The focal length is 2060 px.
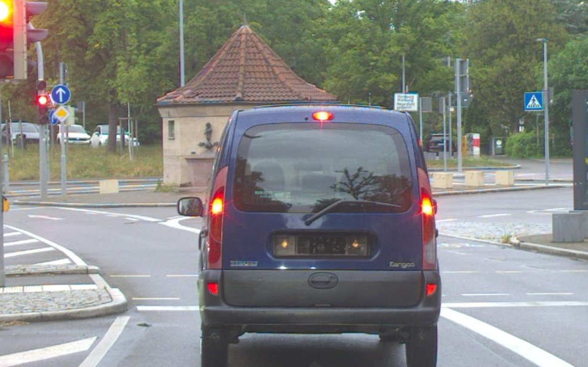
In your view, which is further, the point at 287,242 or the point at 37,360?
the point at 37,360

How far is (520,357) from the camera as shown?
15339 millimetres

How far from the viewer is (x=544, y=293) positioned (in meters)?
22.0

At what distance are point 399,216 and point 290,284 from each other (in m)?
0.84

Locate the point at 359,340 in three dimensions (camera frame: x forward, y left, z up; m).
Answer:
(13.43, -0.43, -1.02)

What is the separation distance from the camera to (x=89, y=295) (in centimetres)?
2056

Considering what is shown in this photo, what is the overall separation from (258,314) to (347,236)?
30.1 inches

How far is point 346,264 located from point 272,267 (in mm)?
478

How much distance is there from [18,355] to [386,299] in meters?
3.76

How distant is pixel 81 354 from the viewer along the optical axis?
52.2 feet

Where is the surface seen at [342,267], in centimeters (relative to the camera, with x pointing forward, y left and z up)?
(1335, -32, -54)

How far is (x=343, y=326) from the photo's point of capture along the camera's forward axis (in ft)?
43.4

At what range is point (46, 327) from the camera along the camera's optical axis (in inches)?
719

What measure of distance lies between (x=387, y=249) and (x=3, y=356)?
3.93 meters

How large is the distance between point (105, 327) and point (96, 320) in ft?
1.44

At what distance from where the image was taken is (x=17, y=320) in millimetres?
18503

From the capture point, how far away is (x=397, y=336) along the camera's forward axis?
13.7m

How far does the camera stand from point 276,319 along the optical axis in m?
13.3

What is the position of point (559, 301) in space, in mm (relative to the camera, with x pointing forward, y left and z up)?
(21300, -2751, -1209)
